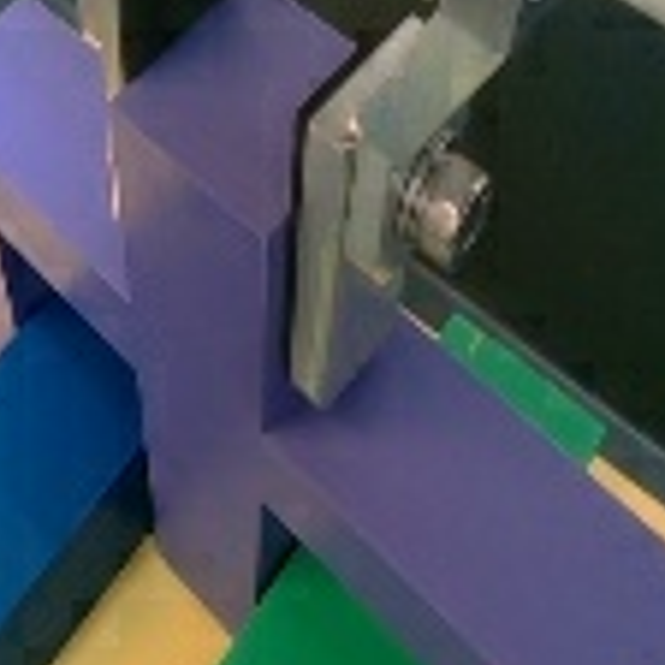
What is the depth value of the spot at pixel 228,163? Use m. Approx. 0.132 m
At what distance from the camera does the spot at pixel 448,614 appear? Use m. Approx. 0.139 m
depth of the spot at pixel 561,513
Use m. Approx. 0.150 m
